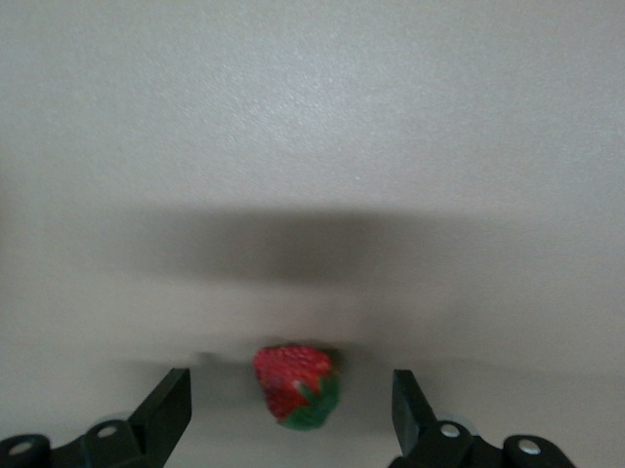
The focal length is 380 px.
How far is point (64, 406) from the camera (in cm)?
17.1
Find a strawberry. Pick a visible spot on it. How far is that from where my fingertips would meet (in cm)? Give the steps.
Where the fingertips would meet: pixel (291, 381), depth ≈ 16.4 cm
Strawberry: pixel (298, 379), depth ≈ 14.5 cm
Forward = object depth - fingertip depth = 14.5 - 16.4 = -1.9 cm
Right of the fingertips ≈ 0.4 cm
Down from the fingertips ≈ -0.8 cm
Straight-line distance = √(forward² + right² + down²) = √((-1.9)² + 0.4² + (-0.8)²) = 2.1 cm
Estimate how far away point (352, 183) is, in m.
0.153
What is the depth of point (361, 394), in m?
0.169
